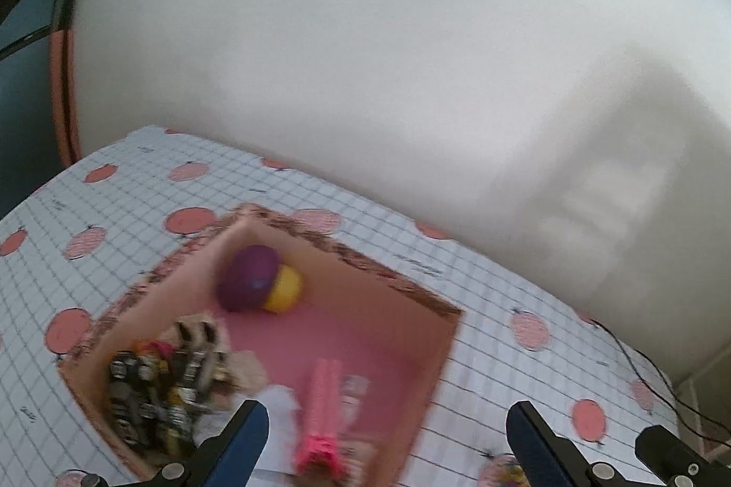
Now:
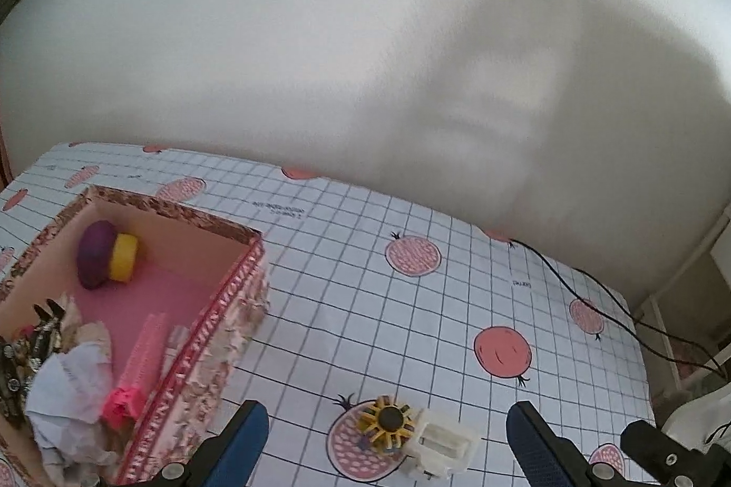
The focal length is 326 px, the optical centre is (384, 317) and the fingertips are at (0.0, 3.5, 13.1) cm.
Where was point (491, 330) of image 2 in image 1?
[582, 402]
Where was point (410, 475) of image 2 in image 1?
out of view
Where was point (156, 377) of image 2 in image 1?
[341, 425]
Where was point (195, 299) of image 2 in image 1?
[365, 350]
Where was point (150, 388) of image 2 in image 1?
[339, 437]
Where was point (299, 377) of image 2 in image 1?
[455, 431]
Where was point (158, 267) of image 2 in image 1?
[318, 307]
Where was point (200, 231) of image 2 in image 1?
[390, 290]
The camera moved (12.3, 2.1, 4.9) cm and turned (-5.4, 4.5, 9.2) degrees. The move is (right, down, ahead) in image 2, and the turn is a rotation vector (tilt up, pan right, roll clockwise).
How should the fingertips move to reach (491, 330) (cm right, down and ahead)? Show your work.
Same point in image 1: (582, 402)
Lens distortion: too large to triangulate
Depth by eye ≈ 31.9 cm
Right of the camera ≈ 10.9 cm
Down from the camera ≈ 1.3 cm
From the fingertips = (right, down, depth) − fingertips = (10.9, 1.3, 31.9) − (0.0, 3.5, 13.1) = (10.9, -2.2, 18.8) cm
Would closing now pinch that exact spot? no
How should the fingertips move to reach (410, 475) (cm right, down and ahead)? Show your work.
Same point in image 1: out of view, so can't triangulate
Depth by eye ≈ 22.0 cm
Right of the camera ≈ 1.9 cm
Down from the camera ≈ 11.7 cm
From the fingertips = (right, down, depth) − fingertips = (1.9, 11.7, 22.0) − (0.0, 3.5, 13.1) = (1.9, 8.2, 8.9) cm
Would closing now pinch that exact spot? no
